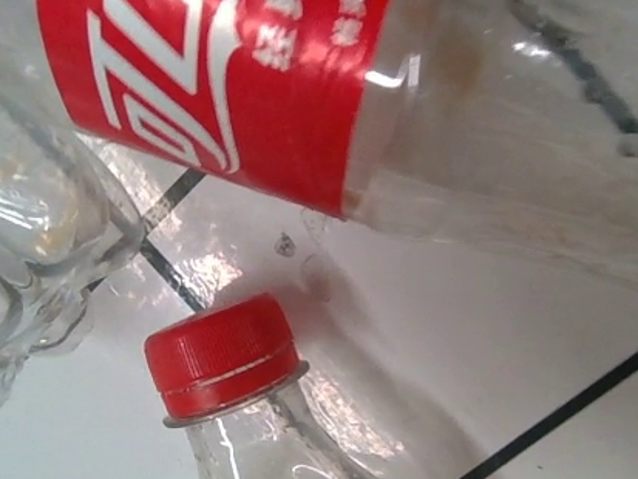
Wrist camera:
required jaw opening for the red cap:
1.8 cm
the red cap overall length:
2.9 cm
